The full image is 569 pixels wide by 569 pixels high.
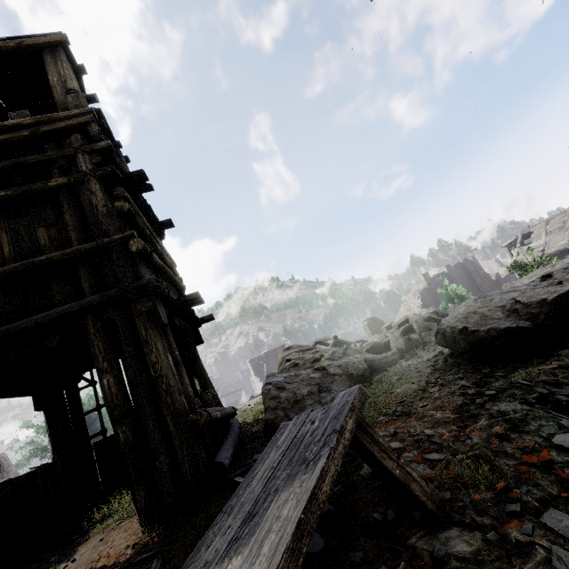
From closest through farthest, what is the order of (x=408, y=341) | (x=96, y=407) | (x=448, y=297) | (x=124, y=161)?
(x=96, y=407) < (x=408, y=341) < (x=124, y=161) < (x=448, y=297)

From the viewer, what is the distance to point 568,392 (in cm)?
267

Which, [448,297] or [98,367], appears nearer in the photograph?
[98,367]

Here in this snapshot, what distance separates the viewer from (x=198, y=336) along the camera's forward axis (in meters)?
7.56

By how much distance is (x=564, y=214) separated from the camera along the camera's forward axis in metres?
27.8

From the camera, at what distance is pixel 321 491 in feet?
4.60

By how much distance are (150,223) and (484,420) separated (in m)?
7.71

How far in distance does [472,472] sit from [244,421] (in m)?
6.25

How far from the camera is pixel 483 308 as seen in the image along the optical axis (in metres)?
4.37

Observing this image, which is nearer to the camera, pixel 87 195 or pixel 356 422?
pixel 356 422

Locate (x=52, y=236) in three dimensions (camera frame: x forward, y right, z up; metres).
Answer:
(4.44, -3.62, 0.74)

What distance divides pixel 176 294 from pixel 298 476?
639 centimetres

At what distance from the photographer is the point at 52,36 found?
5.82 meters

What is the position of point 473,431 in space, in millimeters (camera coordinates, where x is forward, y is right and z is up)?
(2514, 1669, -1300)

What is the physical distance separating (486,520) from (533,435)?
968mm

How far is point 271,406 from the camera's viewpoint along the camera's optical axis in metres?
5.16

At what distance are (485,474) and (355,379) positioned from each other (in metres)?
4.02

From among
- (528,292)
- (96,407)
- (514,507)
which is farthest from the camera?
(96,407)

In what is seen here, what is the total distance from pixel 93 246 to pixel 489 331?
18.8ft

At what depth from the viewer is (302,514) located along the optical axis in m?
1.31

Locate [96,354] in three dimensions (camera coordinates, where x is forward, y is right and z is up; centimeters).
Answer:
(384, -254, -94)

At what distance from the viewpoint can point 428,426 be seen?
2.86m
